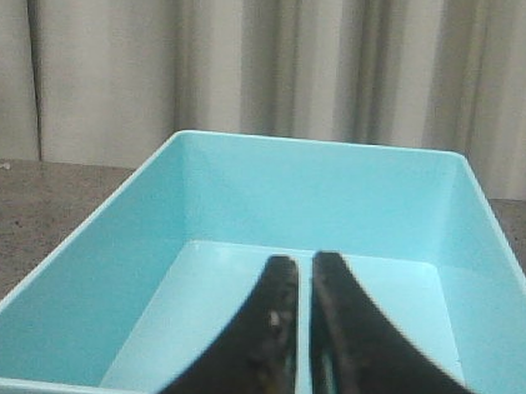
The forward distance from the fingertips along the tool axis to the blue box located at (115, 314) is 22.7 cm.
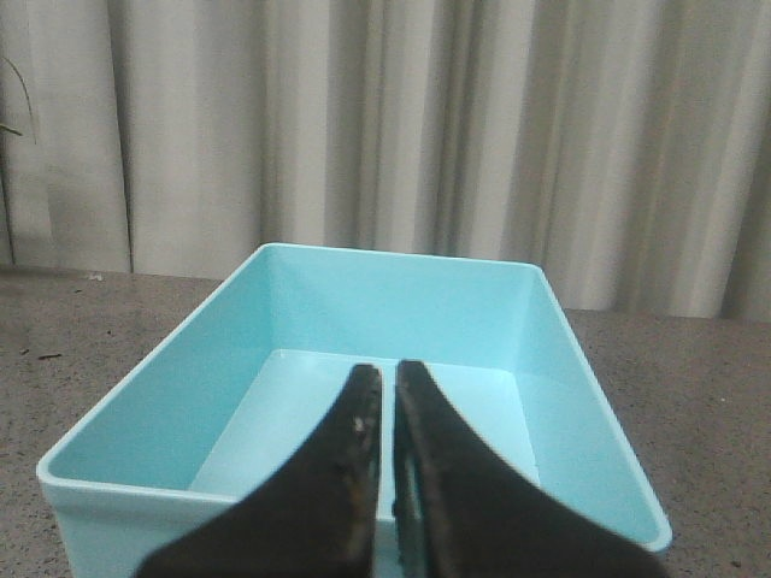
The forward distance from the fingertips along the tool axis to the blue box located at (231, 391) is 27.8 cm.
